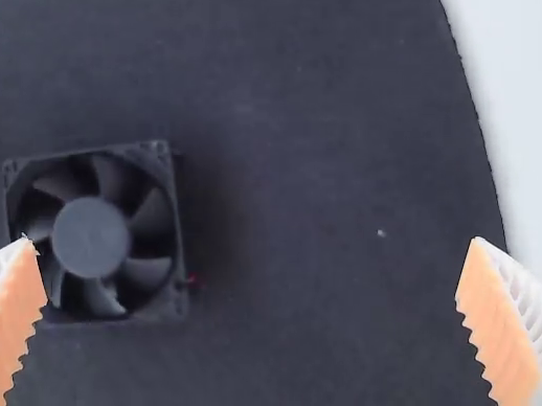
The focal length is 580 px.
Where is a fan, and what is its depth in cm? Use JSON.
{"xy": [97, 217], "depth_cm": 28.3}
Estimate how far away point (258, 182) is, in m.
0.320
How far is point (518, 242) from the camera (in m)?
0.323
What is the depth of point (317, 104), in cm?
32.4
